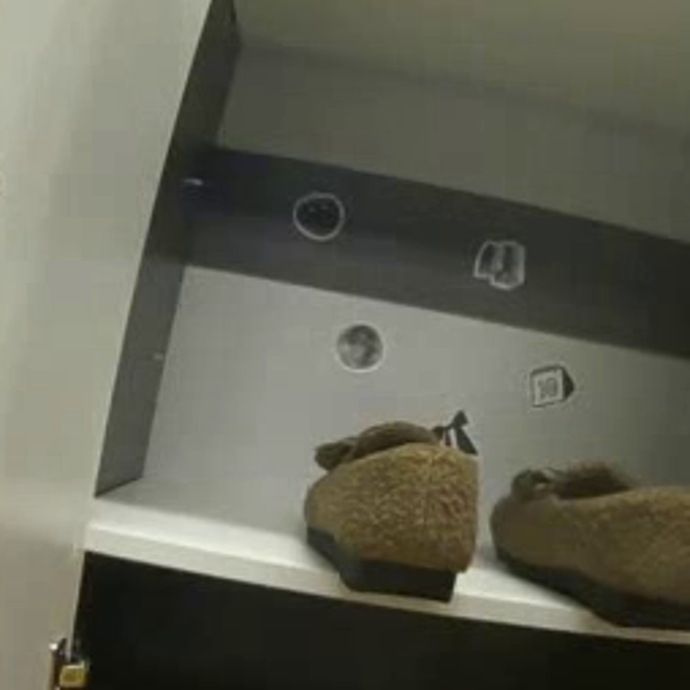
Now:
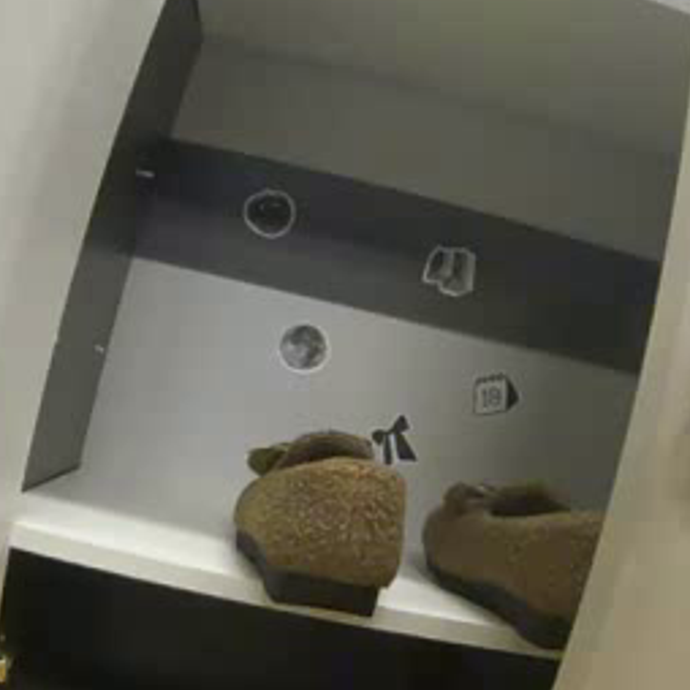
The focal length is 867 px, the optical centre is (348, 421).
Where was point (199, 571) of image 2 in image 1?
[275, 566]
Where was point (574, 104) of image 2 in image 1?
[612, 95]
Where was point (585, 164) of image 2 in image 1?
[626, 153]
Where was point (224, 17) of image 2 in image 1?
[261, 24]
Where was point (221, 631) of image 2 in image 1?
[297, 627]
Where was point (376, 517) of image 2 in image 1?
[451, 501]
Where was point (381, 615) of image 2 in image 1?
[459, 601]
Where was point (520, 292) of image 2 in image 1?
[570, 282]
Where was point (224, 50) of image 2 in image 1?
[262, 57]
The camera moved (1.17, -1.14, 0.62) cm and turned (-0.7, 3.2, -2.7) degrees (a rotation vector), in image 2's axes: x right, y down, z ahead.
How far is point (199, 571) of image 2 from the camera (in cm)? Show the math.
Same point in image 1: (275, 566)
Lens distortion: too large to triangulate
Estimated depth ≈ 46.5 cm
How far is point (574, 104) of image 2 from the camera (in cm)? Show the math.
Same point in image 1: (612, 95)
Lens distortion: too large to triangulate
Estimated depth ≈ 68.8 cm
